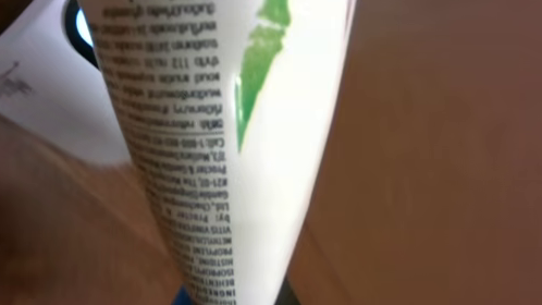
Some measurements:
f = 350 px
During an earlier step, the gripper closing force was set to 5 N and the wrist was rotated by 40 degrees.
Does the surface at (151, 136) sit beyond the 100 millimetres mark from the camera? nope
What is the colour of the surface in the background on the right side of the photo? Brown
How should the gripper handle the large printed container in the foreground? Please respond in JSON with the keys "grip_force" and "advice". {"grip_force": "gentle", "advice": "Hold it steadily and avoid squeezing it hard, as it may deform or release its contents."}
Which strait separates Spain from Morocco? The Strait of Gibraltar separates Spain from Morocco.
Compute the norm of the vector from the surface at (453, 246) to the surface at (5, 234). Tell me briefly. Straight line: 443 millimetres.
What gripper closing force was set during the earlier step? 5 N
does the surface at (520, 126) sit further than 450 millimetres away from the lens nope
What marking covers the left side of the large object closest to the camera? Small printed text
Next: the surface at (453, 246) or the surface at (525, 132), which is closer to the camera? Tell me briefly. The surface at (525, 132) is closer to the camera.
